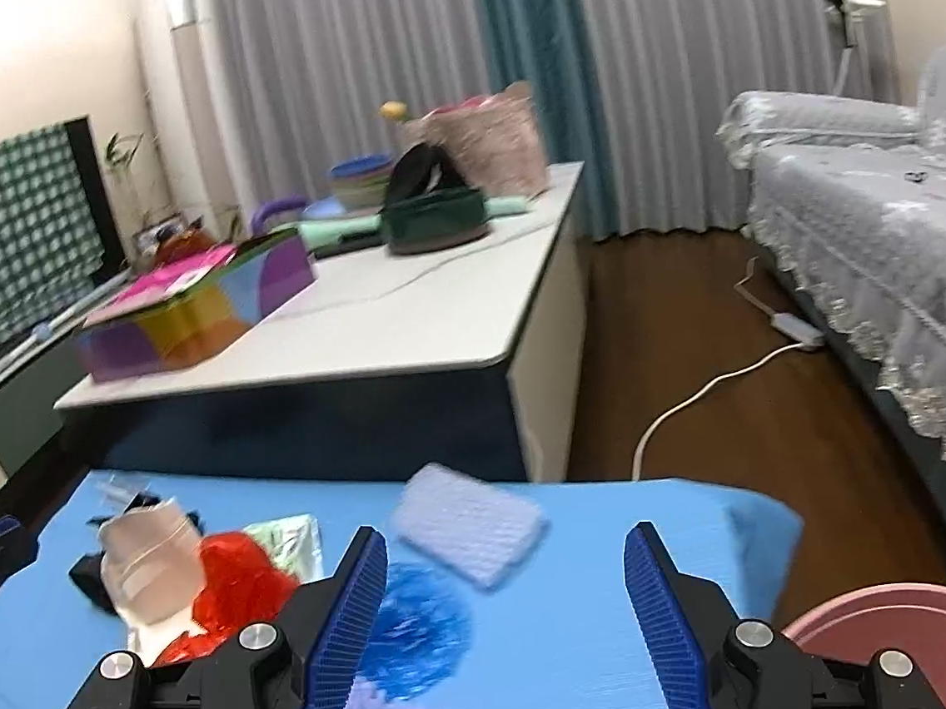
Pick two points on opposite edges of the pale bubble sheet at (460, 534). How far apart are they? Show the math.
True size ≈ 5.9 cm
Endpoints: (441, 564), (492, 485)
Apparent size = sqrt((492 - 441)^2 + (564 - 485)^2) = 94 px
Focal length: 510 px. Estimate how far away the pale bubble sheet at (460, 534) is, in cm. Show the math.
Distance from the camera = focal length * true size / apparent size = 510 * 5.9 / 94 = 32.0 cm
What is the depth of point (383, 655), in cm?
25.1
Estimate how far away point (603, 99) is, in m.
1.69
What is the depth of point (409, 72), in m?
1.76
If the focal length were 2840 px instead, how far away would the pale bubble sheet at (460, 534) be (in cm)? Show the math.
Distance from the camera = focal length * true size / apparent size = 2840 * 5.9 / 94 = 178.3 cm
